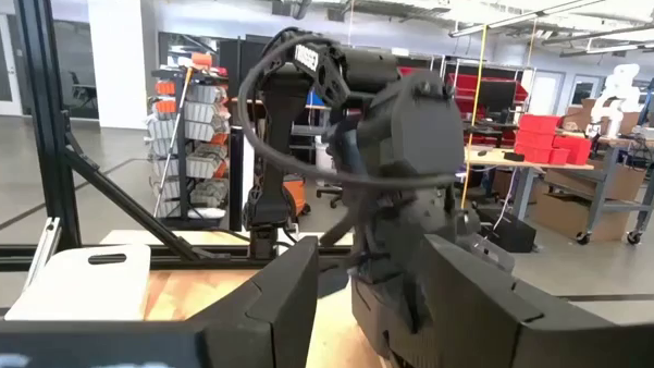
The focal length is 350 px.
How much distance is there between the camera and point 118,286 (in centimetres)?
50.8

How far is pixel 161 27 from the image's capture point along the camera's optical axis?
4.722 metres

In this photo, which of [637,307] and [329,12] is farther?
[329,12]

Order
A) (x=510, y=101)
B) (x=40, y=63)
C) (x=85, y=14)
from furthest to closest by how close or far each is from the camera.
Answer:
(x=85, y=14) > (x=510, y=101) > (x=40, y=63)

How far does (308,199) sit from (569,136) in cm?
224.0

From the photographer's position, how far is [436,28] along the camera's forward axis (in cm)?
486.7

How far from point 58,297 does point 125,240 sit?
298 mm

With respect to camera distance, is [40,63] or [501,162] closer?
[40,63]

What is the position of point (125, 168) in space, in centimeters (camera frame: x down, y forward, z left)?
(-15.9, 359.5, 205.3)

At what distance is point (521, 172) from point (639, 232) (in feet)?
4.024

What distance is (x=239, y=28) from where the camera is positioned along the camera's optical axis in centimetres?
479.1

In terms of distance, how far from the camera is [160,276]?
634 mm

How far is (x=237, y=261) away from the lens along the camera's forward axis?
67.1cm

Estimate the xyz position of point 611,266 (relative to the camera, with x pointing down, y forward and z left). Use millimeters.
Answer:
(612, 2528, -2114)

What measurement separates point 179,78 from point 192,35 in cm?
303.6

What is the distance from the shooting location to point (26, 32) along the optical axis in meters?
0.523

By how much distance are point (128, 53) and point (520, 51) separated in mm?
5340

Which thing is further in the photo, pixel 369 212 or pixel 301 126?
pixel 301 126

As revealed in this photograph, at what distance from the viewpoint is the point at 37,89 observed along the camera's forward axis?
54.2cm

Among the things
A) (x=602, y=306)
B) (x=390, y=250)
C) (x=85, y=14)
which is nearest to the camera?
(x=390, y=250)

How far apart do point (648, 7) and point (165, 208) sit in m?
5.731

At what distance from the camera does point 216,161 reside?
252.1 cm

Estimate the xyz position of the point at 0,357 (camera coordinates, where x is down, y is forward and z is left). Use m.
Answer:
(0.018, 0.036, 0.033)
